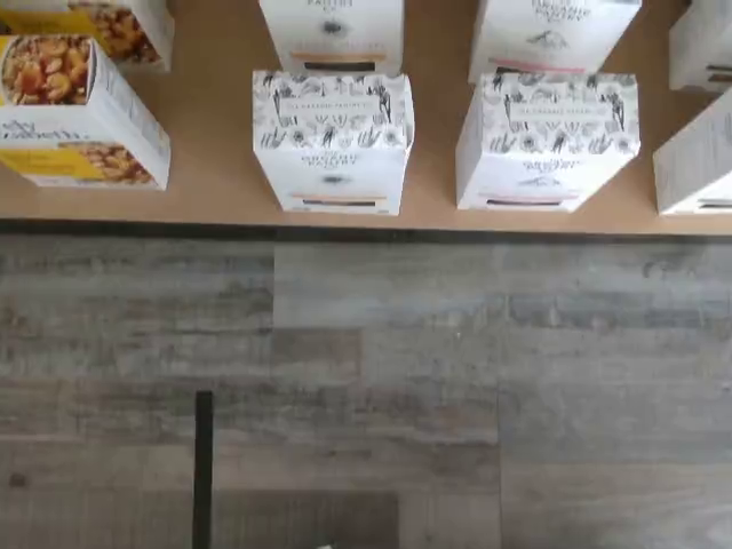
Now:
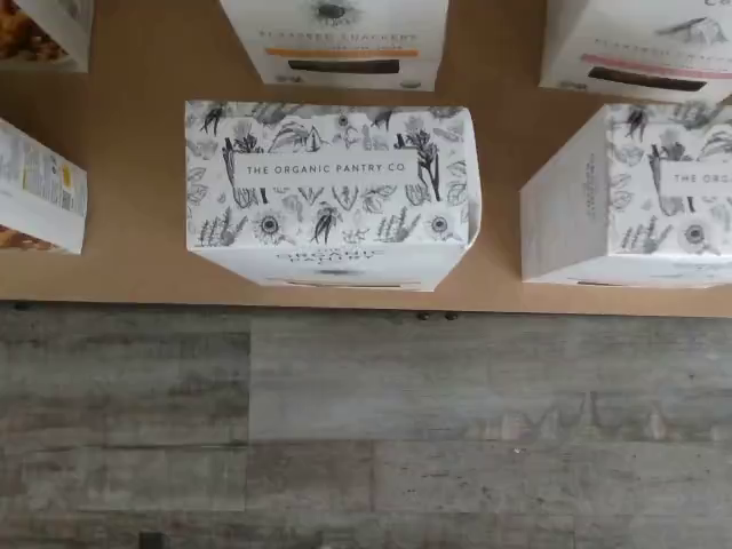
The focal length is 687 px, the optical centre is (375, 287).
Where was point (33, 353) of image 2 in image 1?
[123, 268]
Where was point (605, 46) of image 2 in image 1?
[499, 52]
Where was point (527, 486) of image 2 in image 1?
[465, 357]
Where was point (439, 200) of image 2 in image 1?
[391, 123]
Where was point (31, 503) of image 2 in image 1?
[120, 371]
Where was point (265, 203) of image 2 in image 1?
[296, 124]
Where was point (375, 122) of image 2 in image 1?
[356, 81]
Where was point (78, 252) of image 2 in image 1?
[164, 188]
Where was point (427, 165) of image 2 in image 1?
[384, 103]
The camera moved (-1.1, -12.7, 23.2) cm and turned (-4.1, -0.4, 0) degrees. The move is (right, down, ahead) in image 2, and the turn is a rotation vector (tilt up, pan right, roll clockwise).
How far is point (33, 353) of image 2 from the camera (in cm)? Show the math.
Same point in image 1: (123, 268)
Lens distortion: small
Corrected for the turn = (123, 268) rotated by (4.1, 0.4, 0) degrees = (127, 219)
Disparity in y = 219 - 353 = -134 px
Pixels from centre = 219 - 287 = -68 px
Depth = (focal length × move down - pixels from centre × move ahead) / disparity = (687 × (-12.7) - (-68) × 23.2) / (-134) = (-8724.9 - (-1577.6)) / (-134) = -7147.3 / (-134) = 53.3 cm
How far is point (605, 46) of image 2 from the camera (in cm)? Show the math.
Same point in image 1: (499, 52)
Lens distortion: small
Corrected for the turn = (499, 52) rotated by (4.1, 0.4, 0) degrees = (507, -5)
Disparity in x = 507 - 605 = -98 px
Pixels from centre = 507 - 375 = 132 px
Depth = (focal length × move right - pixels from centre × move ahead) / disparity = (687 × (-1.1) - 132 × 23.2) / (-98) = (-755.7 - 3062.4) / (-98) = -3818.1 / (-98) = 39.0 cm
